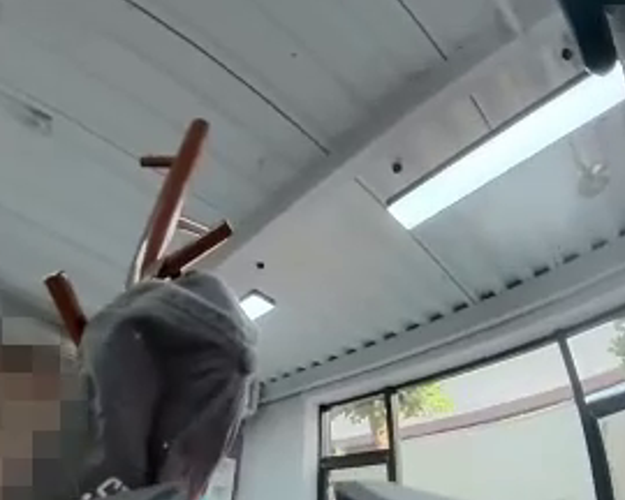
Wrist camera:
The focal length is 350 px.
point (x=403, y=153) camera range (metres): 1.93
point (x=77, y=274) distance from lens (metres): 2.58
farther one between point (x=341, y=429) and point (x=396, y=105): point (x=341, y=429)
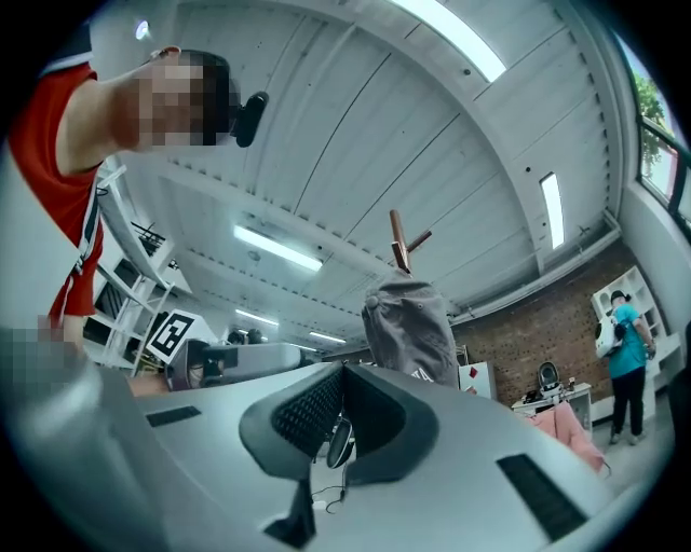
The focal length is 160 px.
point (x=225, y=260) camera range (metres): 2.85
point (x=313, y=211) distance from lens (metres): 1.89
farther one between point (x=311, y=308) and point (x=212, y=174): point (x=311, y=308)
